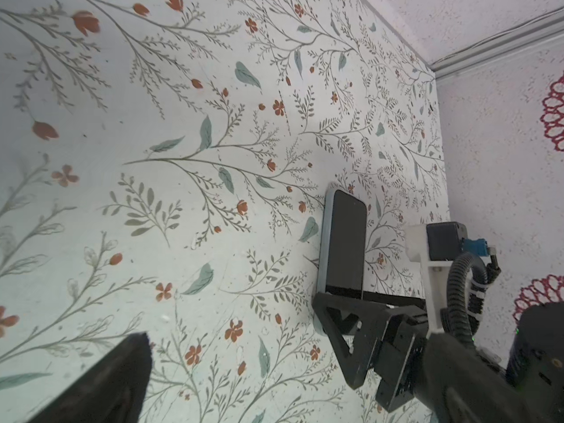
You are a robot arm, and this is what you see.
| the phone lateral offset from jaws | 64 millimetres to the right |
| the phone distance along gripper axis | 211 millimetres |
